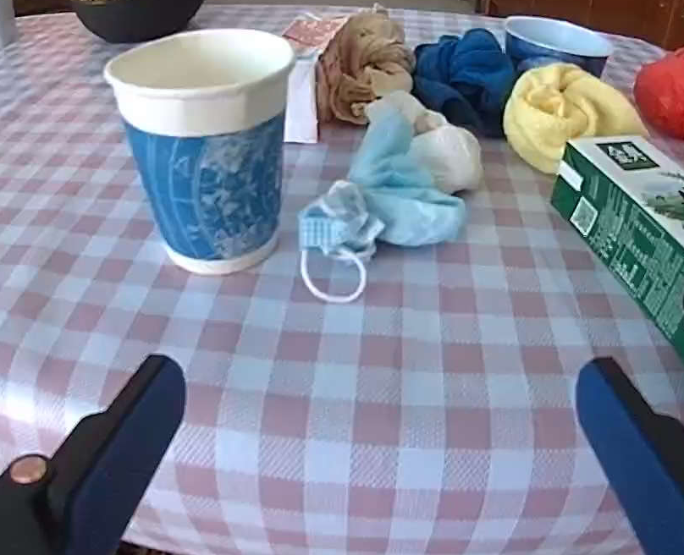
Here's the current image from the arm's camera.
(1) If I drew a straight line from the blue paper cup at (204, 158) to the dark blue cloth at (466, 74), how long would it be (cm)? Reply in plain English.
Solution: The blue paper cup at (204, 158) and the dark blue cloth at (466, 74) sit about 20.0 centimeters from each other.
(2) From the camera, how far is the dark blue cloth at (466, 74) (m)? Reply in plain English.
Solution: The range from the camera to the dark blue cloth at (466, 74) is 0.298 meters.
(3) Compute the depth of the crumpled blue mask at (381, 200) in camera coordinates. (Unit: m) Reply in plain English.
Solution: Measured from the camera, the crumpled blue mask at (381, 200) is 0.208 meters away.
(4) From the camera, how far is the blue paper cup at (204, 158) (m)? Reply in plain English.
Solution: The blue paper cup at (204, 158) is at a depth of 0.167 meters.
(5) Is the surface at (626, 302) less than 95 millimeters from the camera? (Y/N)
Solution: N
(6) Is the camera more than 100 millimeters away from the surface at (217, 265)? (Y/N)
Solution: Y
